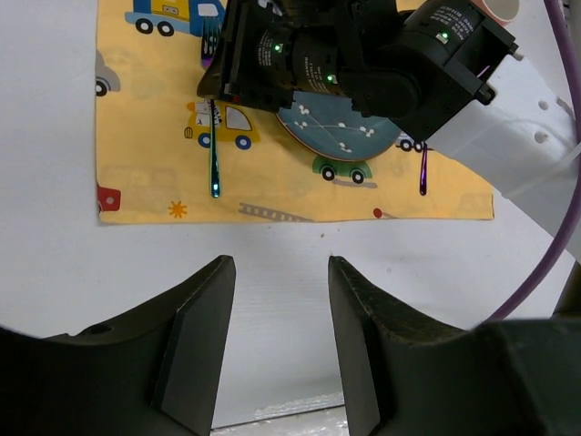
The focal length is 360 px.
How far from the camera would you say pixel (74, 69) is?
~368 mm
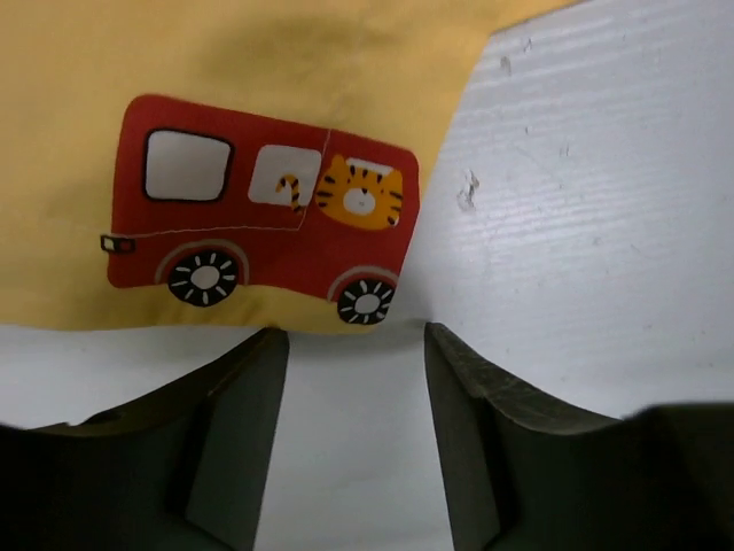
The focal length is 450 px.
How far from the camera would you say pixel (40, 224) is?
~100 mm
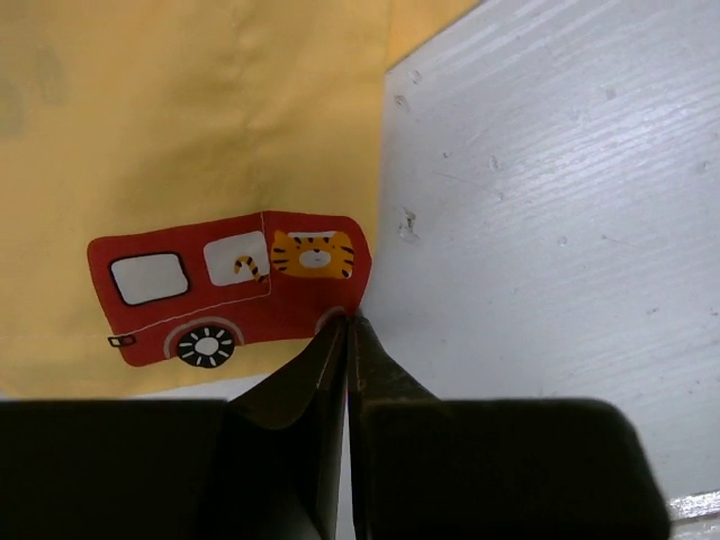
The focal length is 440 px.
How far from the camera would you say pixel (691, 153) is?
~115 mm
